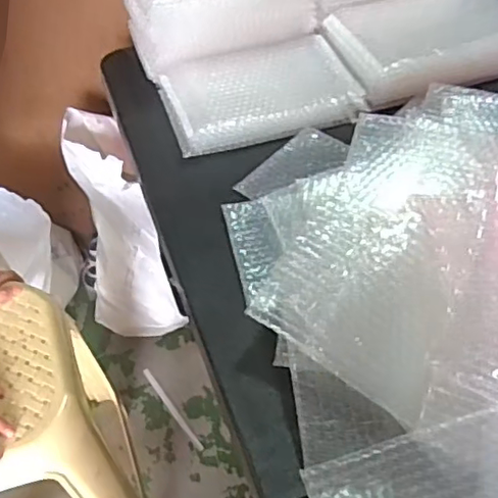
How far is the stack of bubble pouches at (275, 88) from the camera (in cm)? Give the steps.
Edges: (168, 119), (354, 77)
Real size: about 31.9 cm
Apparent size = sqrt((354 - 168)^2 + (119 - 77)^2) = 191 px
Focal length: about 620 px
Distance from the camera = focal length * real size / apparent size = 620 * 31.9 / 191 = 103.5 cm
